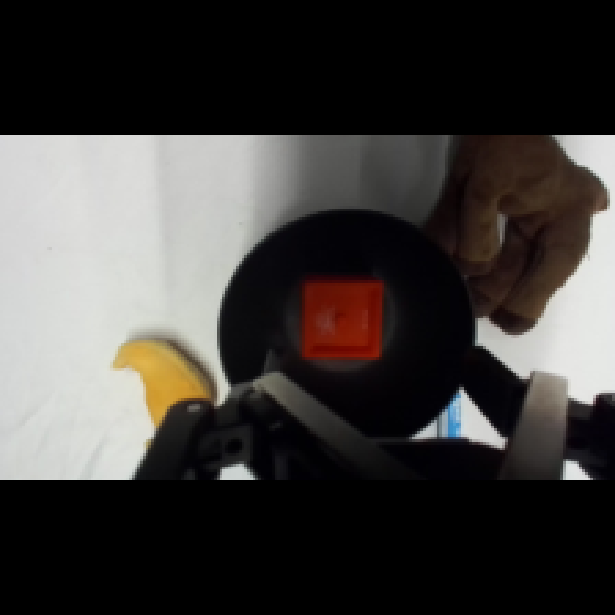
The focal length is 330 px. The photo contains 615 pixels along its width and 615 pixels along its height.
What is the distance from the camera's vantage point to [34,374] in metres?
0.295

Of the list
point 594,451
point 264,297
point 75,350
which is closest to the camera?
point 594,451

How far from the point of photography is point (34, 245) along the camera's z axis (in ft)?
0.895

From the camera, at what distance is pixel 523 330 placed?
0.256 meters

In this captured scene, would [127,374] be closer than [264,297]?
No

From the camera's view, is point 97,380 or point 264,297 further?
point 97,380

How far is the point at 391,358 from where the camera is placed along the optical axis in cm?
28.0

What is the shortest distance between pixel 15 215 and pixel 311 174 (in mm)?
242

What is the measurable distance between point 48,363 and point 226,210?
0.210 meters

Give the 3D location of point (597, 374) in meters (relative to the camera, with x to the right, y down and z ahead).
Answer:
(0.256, 0.056, 0.295)

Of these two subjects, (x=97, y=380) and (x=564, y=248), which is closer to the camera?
(x=564, y=248)

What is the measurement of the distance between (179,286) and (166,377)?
0.247ft

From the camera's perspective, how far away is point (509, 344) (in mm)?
289

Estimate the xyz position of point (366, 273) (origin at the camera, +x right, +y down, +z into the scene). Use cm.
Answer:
(4.7, -3.1, 27.0)

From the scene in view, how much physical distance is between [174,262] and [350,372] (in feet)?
0.574

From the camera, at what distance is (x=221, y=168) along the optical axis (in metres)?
0.261

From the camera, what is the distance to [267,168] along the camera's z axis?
10.28 inches

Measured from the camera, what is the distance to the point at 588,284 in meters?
0.279

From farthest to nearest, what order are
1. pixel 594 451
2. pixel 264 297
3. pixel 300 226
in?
1. pixel 264 297
2. pixel 300 226
3. pixel 594 451

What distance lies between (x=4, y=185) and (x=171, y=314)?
0.535ft

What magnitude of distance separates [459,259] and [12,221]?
0.359m

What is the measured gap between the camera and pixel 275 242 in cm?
22.1

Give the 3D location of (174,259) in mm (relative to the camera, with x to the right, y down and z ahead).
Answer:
(-111, -43, 275)
